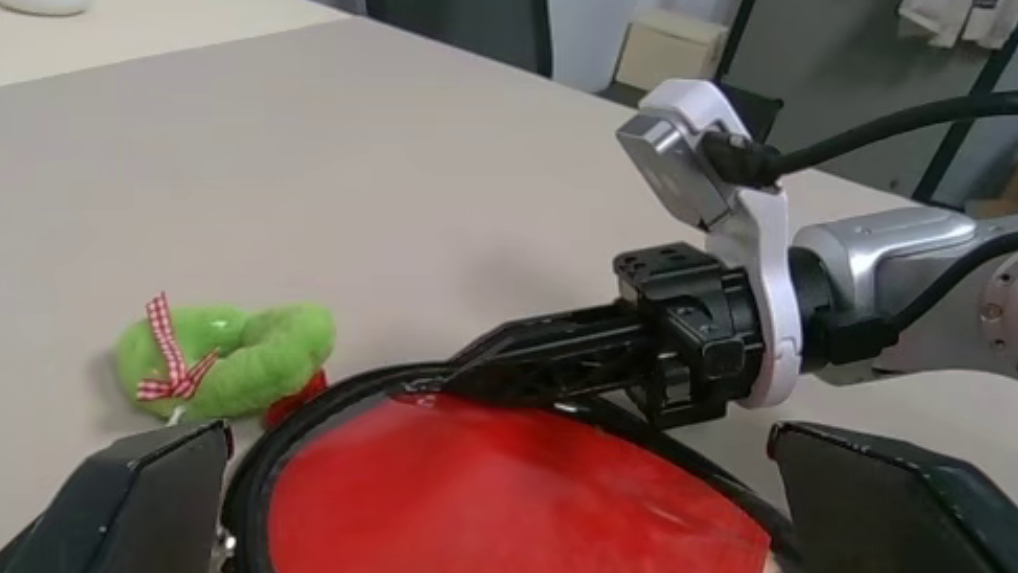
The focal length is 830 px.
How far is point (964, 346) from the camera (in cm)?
27.9
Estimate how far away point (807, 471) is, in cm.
9.7
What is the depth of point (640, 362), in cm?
28.8
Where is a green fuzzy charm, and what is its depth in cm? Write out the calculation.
Location: (243, 362)
Edge pixels: (115, 354), (320, 366)
Span in pixels = √((320 - 115)² + (366 - 354)²) = 205 px
Physical span ≈ 7.1 cm
Distance from the camera = focal length · physical span / span in pixels = 830 · 7.1 / 205 = 28.7 cm
